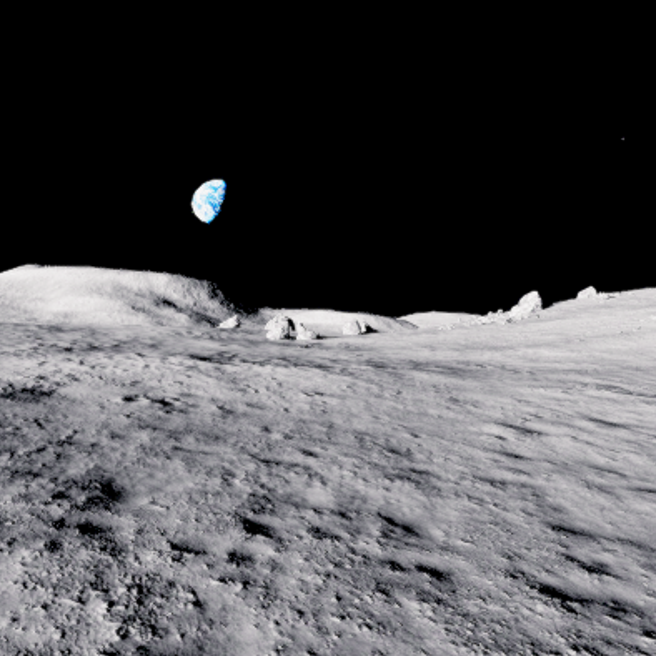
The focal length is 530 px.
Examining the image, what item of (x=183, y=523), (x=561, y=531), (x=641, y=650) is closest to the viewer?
(x=641, y=650)

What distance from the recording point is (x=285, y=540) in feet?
22.7

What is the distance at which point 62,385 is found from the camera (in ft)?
60.7

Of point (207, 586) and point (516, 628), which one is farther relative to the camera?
point (207, 586)

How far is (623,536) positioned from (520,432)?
6.67 meters

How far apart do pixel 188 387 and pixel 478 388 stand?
1143 centimetres

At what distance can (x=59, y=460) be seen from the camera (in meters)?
9.72

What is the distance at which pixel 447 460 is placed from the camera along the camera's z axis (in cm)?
1132

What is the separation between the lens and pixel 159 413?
47.8 feet

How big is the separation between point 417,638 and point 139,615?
2443 millimetres

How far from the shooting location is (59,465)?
942cm

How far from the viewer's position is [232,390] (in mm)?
19330

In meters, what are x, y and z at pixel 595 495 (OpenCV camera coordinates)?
(4.63, 2.86, 9.52)

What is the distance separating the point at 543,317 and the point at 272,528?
54963 millimetres

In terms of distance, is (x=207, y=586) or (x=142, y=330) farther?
(x=142, y=330)

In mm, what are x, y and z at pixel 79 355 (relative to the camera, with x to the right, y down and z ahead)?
(-13544, 1404, 29703)

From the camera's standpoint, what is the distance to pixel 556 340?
44.1m

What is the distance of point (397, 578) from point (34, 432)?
900 cm

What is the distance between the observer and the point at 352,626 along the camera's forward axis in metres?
5.09

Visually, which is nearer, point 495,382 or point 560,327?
point 495,382

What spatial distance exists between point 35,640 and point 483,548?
4.97 meters

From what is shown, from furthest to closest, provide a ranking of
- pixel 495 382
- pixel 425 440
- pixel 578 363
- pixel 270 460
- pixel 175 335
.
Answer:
pixel 175 335 > pixel 578 363 > pixel 495 382 > pixel 425 440 > pixel 270 460

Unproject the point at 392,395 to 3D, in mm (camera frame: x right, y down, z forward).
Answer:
(2339, 2378, 19638)
